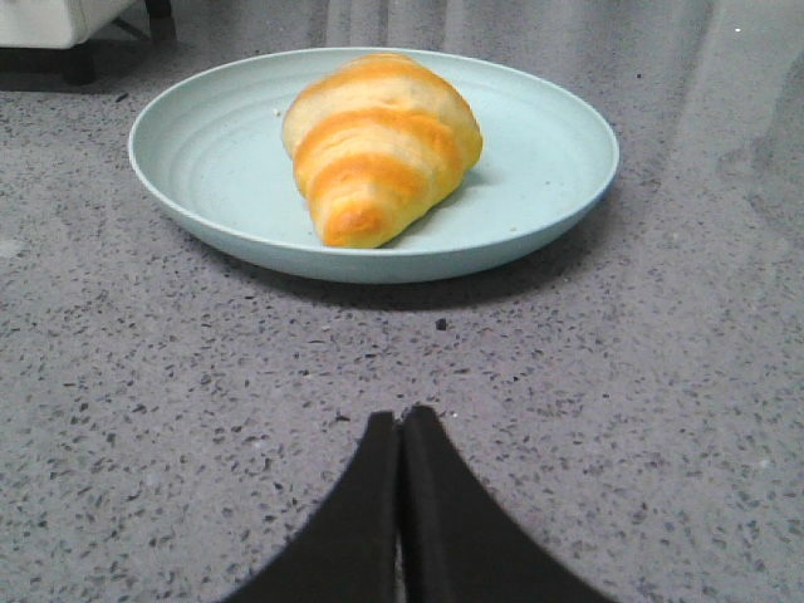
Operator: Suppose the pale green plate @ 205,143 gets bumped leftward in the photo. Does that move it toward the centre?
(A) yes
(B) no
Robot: B
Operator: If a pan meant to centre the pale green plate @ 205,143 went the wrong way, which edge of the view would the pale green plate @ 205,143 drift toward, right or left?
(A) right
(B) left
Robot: B
